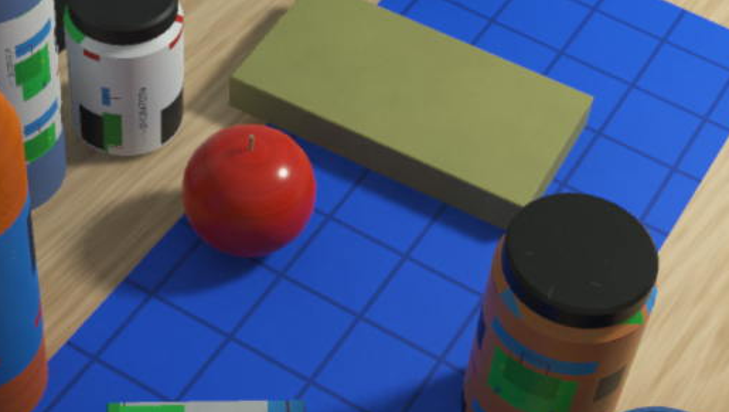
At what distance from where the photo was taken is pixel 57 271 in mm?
884

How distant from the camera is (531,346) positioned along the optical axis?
0.743 metres

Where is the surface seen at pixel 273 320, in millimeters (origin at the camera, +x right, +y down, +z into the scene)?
(-50, 63, 873)

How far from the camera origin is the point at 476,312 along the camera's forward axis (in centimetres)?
88.9

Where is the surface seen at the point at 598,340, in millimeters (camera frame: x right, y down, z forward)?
(109, 62, 731)

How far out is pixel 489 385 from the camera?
2.589 feet

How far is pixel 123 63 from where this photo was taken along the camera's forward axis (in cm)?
87.6

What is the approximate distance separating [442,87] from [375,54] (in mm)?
48

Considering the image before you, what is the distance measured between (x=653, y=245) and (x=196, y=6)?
1.337ft

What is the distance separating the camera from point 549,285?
72.5 centimetres

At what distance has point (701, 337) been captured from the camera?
0.892m

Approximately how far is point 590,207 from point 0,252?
278mm

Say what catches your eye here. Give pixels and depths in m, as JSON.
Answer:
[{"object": "jar", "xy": [125, 55], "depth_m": 0.874}]

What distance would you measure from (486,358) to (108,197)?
26.5 cm

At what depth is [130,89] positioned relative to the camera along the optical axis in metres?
0.893
